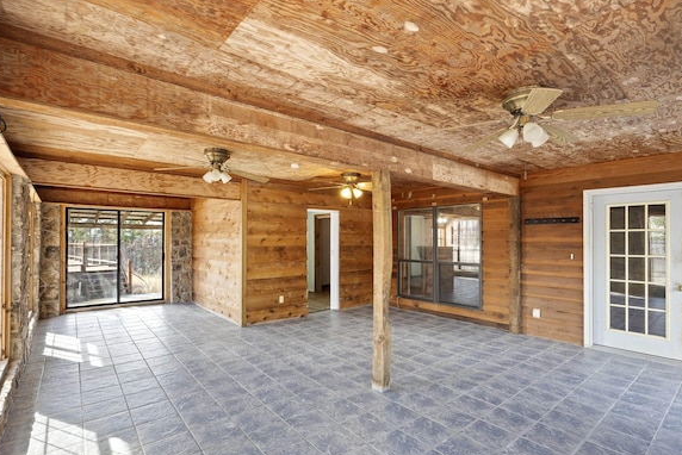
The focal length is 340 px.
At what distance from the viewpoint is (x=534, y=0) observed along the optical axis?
1.44m

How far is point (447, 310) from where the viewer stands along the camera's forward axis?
6.26m

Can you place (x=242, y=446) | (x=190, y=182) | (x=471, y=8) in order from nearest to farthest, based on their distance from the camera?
1. (x=471, y=8)
2. (x=242, y=446)
3. (x=190, y=182)

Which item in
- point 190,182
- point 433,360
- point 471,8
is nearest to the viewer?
point 471,8

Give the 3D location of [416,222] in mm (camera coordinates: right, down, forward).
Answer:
(1512, -99, 6963)

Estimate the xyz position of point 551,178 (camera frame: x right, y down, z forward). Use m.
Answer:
(3.02, -0.70, 5.07)

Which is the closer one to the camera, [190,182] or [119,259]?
[190,182]

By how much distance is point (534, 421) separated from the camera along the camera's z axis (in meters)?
2.75

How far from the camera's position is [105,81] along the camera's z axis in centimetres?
174

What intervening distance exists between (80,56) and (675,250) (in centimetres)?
588

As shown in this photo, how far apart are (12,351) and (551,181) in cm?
683

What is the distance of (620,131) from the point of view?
327 cm

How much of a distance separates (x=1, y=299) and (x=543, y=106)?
4.74 metres

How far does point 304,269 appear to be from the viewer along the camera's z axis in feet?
20.9

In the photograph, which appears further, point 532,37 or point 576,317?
point 576,317

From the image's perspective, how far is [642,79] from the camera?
2.17 metres

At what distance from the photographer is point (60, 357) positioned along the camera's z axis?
3.95 metres

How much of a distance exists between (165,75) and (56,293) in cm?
641

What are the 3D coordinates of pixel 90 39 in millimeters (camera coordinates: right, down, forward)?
(-1189, -886, 1598)

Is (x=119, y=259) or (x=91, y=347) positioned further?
(x=119, y=259)

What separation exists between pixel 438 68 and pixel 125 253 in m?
7.58

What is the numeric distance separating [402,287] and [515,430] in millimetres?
4518

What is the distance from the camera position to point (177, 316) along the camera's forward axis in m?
6.25
